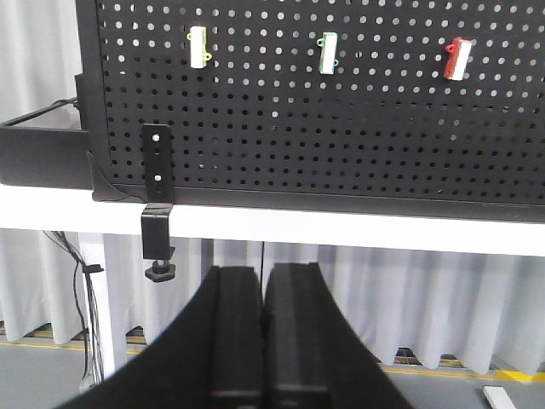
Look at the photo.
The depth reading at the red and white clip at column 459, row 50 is 402 millimetres.
